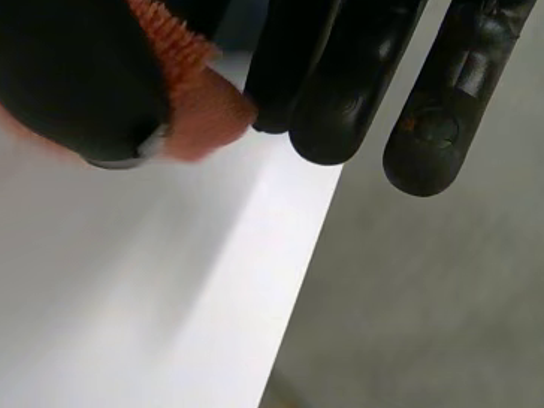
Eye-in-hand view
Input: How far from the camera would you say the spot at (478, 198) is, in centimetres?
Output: 78.6 centimeters
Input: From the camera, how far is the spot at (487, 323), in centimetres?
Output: 92.1 centimeters
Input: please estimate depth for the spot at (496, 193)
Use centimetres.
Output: 77.4 centimeters
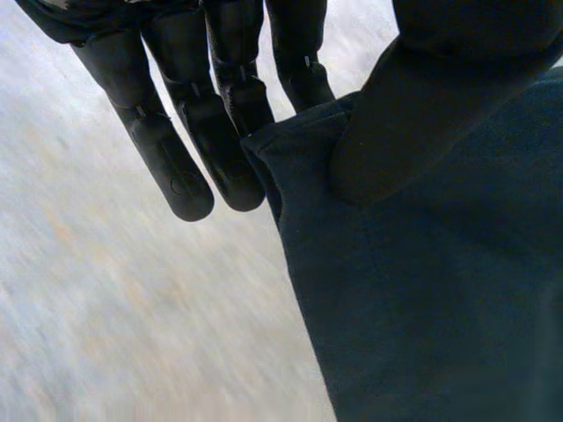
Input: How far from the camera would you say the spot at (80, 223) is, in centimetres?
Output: 57.4 centimeters
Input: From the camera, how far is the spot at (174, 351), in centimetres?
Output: 52.6 centimeters
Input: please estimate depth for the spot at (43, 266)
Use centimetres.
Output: 55.1 centimeters
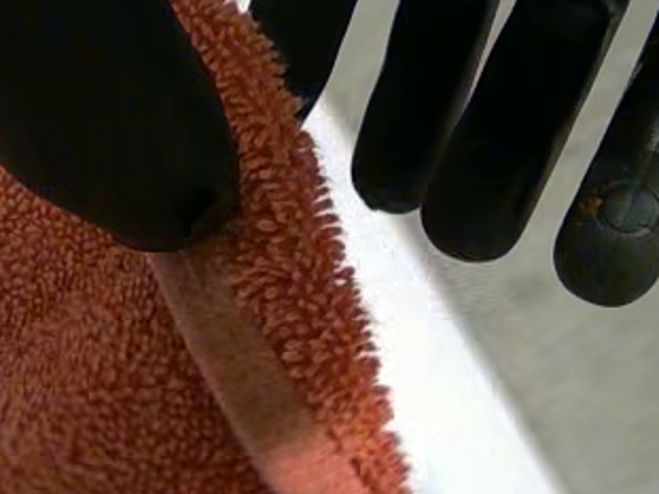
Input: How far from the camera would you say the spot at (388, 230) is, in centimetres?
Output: 74.9 centimeters
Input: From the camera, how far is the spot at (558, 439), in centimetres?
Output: 70.6 centimeters
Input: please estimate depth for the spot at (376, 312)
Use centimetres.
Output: 65.1 centimeters
